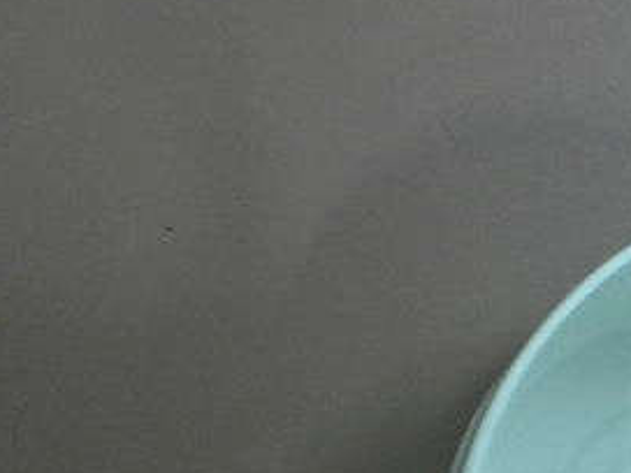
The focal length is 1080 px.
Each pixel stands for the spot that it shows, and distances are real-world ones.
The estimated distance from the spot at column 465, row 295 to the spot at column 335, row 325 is 0.025 metres.
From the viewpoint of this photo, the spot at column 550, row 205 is 0.202 metres away.
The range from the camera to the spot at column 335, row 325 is 0.193 metres.
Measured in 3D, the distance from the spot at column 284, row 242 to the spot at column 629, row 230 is 0.066 metres.
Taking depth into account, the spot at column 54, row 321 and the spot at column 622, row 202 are 0.106 metres apart.
